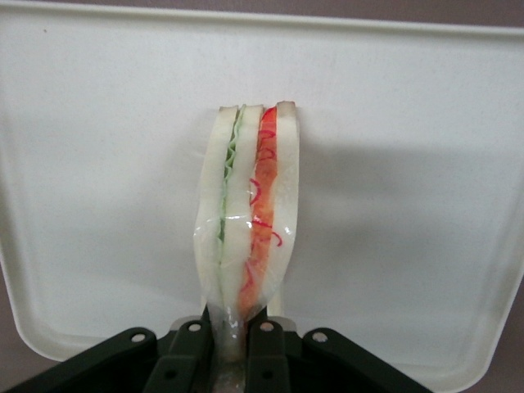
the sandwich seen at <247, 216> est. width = 1.7 inches.
